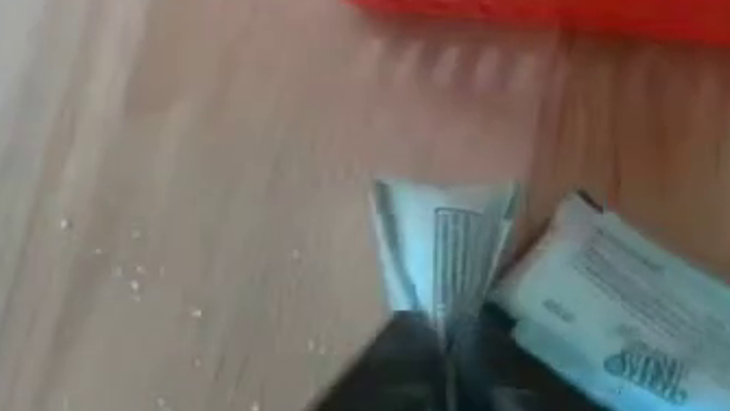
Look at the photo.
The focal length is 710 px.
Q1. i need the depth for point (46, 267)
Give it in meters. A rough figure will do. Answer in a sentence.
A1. Point (46, 267) appears at a camera distance of 0.12 meters.

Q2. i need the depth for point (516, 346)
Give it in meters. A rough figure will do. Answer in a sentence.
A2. Point (516, 346) appears at a camera distance of 0.10 meters.

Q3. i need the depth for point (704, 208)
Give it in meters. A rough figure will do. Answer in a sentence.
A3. Point (704, 208) appears at a camera distance of 0.13 meters.

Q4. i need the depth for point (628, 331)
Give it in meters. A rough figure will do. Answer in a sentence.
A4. Point (628, 331) appears at a camera distance of 0.12 meters.

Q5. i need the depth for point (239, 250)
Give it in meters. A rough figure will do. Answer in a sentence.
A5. Point (239, 250) appears at a camera distance of 0.12 meters.

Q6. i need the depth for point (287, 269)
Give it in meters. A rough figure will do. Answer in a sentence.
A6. Point (287, 269) appears at a camera distance of 0.12 meters.

